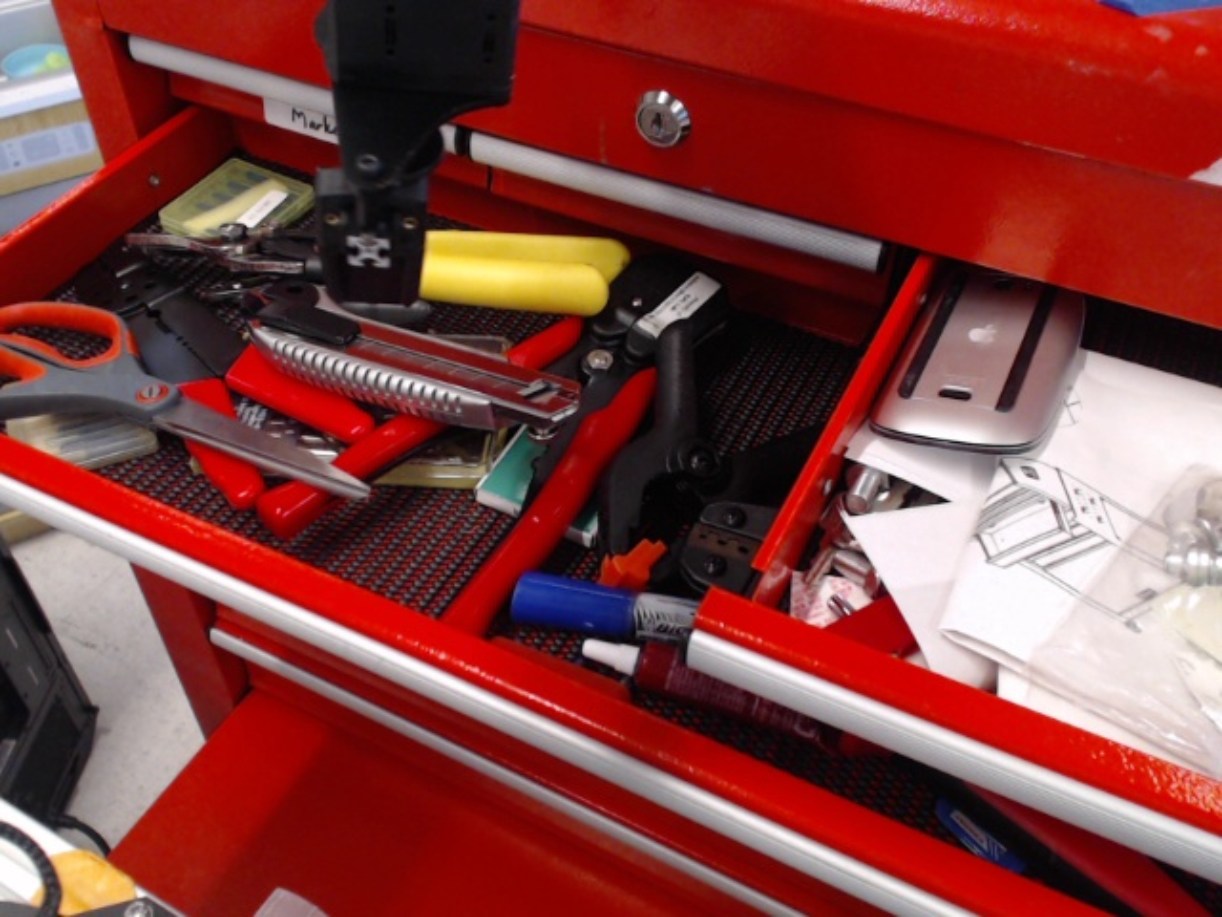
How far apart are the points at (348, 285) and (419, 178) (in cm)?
4.4
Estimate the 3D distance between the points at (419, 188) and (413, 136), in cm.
1.5
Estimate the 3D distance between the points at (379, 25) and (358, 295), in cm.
8.0
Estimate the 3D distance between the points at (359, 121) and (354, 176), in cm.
1.9
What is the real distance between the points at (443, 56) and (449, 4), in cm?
1.5
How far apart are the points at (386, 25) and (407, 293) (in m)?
0.078
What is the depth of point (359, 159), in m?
0.278
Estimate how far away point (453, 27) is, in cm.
28.0
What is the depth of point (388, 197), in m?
0.290
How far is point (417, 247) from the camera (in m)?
0.305
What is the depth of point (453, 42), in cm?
28.4
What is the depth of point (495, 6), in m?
0.276
